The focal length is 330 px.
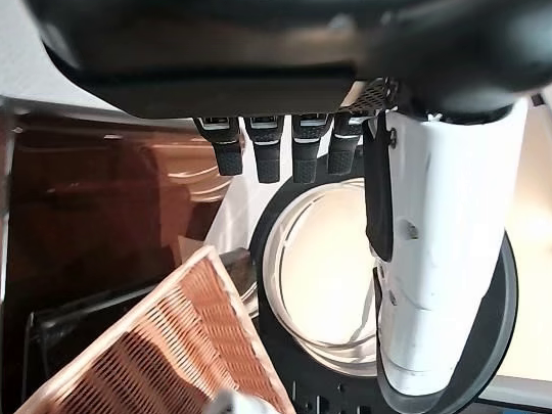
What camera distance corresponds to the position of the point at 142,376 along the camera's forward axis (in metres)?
0.360

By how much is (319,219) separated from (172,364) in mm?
297

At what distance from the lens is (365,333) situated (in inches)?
18.40

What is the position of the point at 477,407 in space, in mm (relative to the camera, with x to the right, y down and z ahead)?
(234, 232, 374)

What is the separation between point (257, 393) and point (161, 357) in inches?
6.54

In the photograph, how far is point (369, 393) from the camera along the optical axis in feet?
1.405

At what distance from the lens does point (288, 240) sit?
54.3 cm

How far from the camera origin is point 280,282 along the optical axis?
554 millimetres

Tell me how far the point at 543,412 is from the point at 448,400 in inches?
3.64

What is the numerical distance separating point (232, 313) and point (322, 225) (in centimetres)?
22.2

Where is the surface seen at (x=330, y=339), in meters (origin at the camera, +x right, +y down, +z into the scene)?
(0.081, 0.199, 0.490)

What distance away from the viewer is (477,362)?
0.366 metres

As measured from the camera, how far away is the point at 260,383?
0.450 m

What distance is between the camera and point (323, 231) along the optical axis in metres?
0.541

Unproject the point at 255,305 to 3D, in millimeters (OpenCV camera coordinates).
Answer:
(-36, 165, 553)

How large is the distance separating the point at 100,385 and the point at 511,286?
44.5cm

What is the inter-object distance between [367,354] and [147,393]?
0.924 ft

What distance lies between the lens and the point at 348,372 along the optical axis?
1.498 feet
